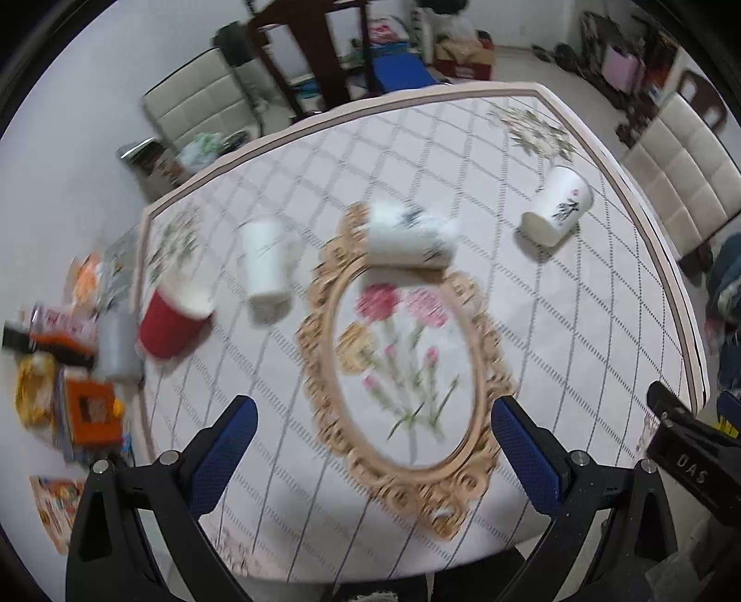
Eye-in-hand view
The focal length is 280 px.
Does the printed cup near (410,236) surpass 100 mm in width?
no
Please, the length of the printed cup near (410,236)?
About 95 mm, I think.
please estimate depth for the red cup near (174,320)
291 mm or so.
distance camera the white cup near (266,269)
The camera is 294 mm from the white cup near (266,269).
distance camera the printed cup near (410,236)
That's 270 mm.
